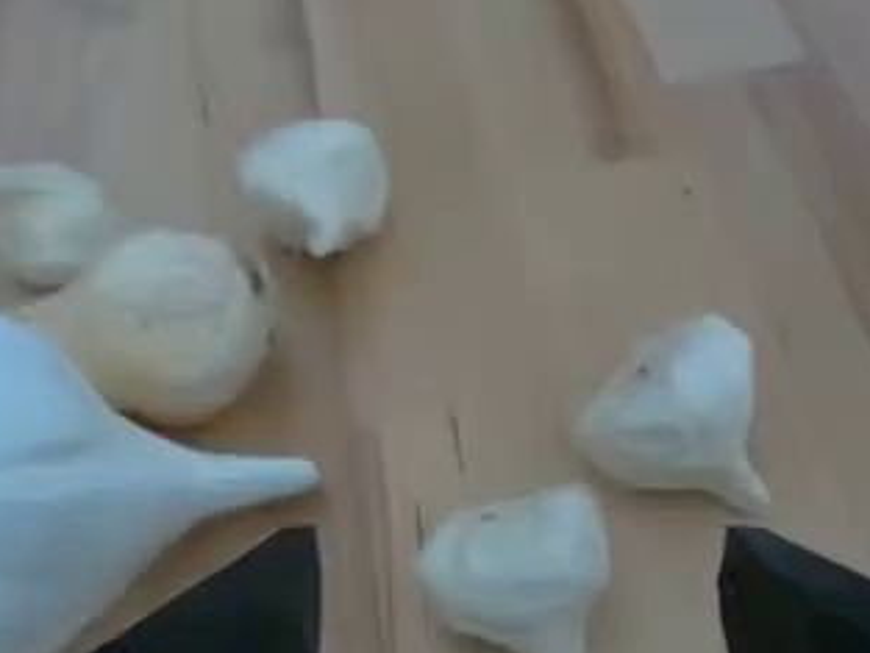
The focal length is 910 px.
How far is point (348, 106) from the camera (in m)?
0.248
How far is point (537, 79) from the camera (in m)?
0.248
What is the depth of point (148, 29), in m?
0.274
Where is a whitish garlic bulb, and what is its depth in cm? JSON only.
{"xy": [512, 562], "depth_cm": 15.2}
